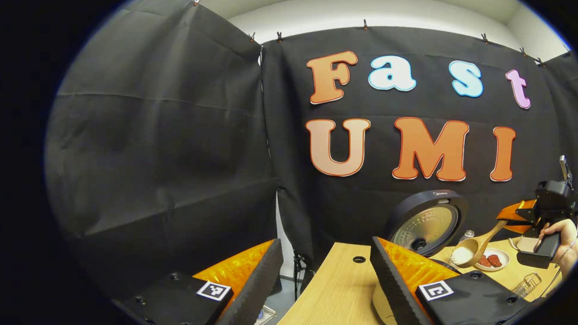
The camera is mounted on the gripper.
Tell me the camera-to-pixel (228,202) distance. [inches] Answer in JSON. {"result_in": 29.8}
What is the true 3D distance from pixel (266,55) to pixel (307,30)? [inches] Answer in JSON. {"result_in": 12.6}
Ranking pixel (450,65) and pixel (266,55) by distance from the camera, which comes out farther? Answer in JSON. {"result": "pixel (266,55)"}
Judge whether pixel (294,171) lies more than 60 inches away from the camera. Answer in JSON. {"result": false}
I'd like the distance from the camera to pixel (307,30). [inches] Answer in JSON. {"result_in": 35.5}
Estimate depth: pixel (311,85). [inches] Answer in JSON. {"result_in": 36.3}
